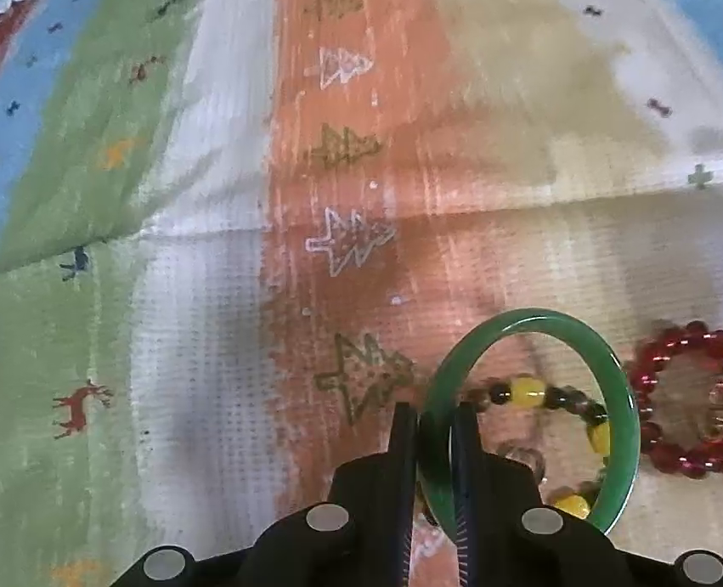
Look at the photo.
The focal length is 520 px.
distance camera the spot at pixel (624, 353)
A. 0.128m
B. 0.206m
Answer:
B.
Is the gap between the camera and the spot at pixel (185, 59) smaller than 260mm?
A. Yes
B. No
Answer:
B.
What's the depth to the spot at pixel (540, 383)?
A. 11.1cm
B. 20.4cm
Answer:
B.
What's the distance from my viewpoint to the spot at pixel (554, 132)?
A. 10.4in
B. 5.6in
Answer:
A.
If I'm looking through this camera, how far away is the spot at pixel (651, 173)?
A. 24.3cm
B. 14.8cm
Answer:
A.
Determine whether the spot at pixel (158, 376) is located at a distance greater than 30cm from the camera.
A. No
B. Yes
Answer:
A.
